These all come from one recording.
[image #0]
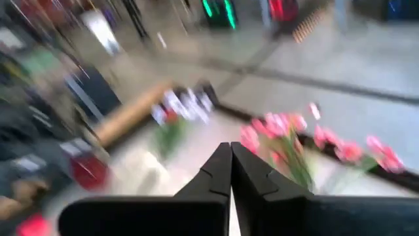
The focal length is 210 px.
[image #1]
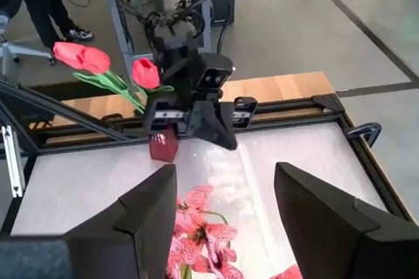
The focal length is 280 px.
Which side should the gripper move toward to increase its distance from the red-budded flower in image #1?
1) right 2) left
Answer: 1)
